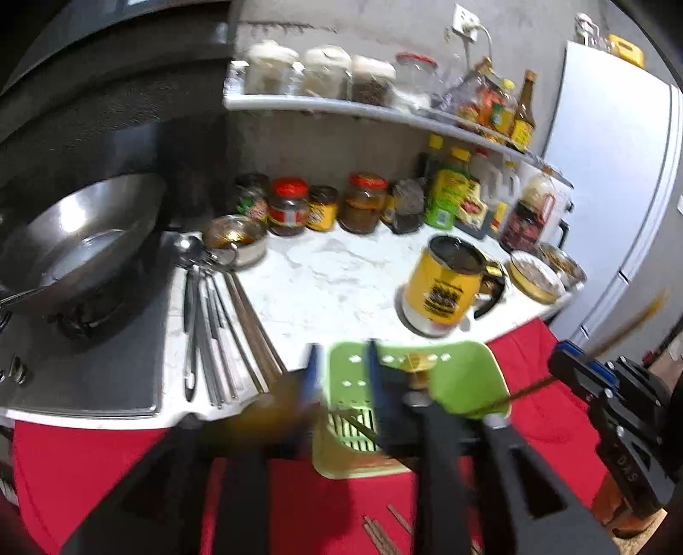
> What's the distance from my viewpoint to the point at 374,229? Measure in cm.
~60.9 cm
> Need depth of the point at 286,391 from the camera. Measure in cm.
~8.5 cm
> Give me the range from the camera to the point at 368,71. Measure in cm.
~34.4 cm
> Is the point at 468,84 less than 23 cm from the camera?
No
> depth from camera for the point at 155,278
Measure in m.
~0.371 m
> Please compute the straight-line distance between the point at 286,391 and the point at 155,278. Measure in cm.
~41.9 cm
